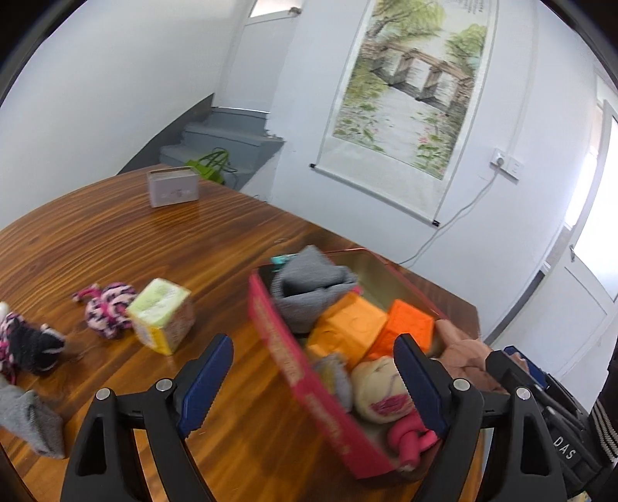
**what is distance of the point at (229, 200) to the camera
Tell me briefly.**
The camera is 48 cm from the point at (229, 200).

**Tell me how far into the scene the point at (488, 299) sits, measured from the camera. Tell me briefly.**
Somewhere near 104 cm.

**Between the point at (140, 204) and the point at (322, 209), which is further from where the shot was taken? Tell me briefly.**
The point at (322, 209) is farther.

**Which object has the greater depth, the point at (244, 419) or the point at (316, 174)? Tell me briefly.**
The point at (316, 174) is more distant.

**More than 50 cm between the camera and the point at (408, 295)?**
no

**Give the 3D distance separating the point at (488, 299) and the point at (140, 204). Tell me briefly.**
151 cm or so.

